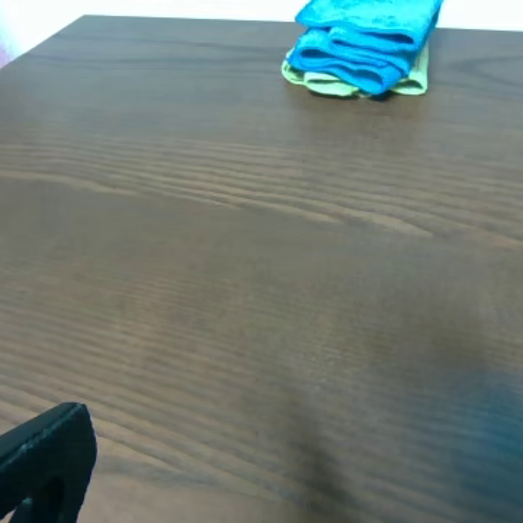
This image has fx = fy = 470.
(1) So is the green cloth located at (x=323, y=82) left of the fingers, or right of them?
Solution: Pretty sure it's right.
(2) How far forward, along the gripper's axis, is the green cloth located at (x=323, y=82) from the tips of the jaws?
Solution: Roughly 15.5 inches ahead of the tips.
